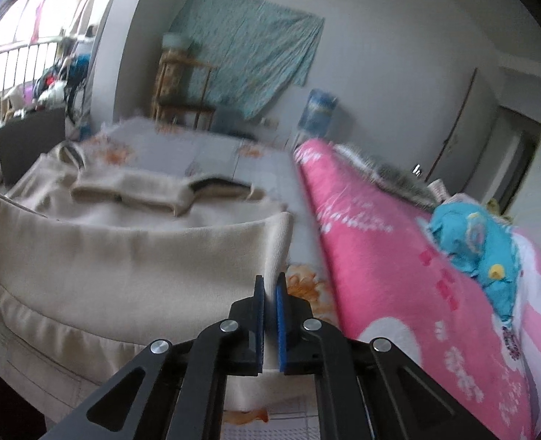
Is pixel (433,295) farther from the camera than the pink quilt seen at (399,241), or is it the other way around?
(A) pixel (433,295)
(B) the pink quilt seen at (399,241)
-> (B) the pink quilt seen at (399,241)
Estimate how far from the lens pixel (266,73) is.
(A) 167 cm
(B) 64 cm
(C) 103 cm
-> (A) 167 cm
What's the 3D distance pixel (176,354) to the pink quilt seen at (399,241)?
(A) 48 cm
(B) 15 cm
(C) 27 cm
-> (A) 48 cm
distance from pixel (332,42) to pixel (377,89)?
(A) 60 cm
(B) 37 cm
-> (A) 60 cm
